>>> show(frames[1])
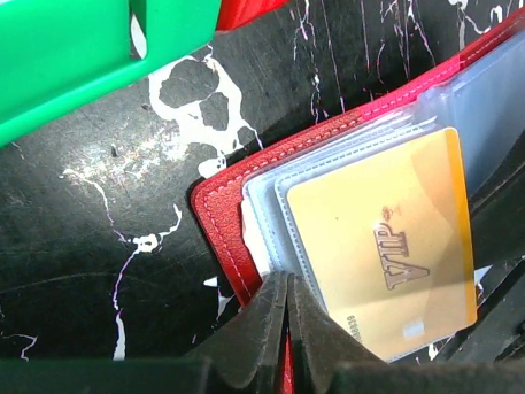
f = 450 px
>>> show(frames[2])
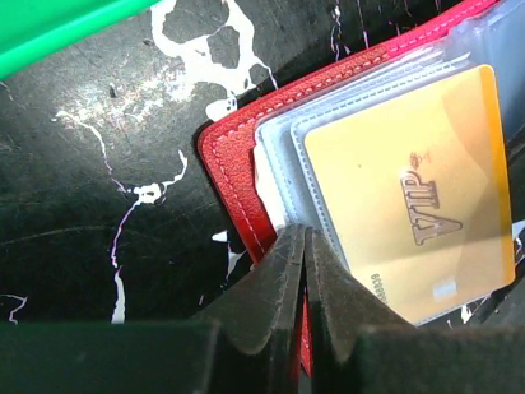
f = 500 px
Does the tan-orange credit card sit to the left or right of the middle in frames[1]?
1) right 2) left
1)
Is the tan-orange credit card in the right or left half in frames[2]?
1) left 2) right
2)
